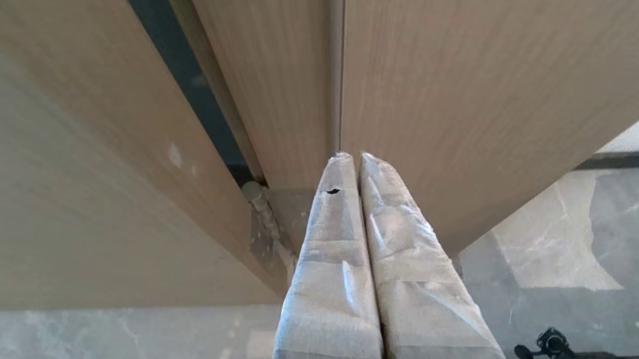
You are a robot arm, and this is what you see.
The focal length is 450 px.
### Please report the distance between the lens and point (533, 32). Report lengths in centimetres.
18.9 cm

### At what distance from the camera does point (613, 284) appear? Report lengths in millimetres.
688 mm

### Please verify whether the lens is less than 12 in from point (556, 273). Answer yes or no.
no

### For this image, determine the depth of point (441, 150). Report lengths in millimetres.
298 mm

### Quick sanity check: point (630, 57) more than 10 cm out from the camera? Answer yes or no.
yes

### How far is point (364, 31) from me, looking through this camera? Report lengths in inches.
7.4 in

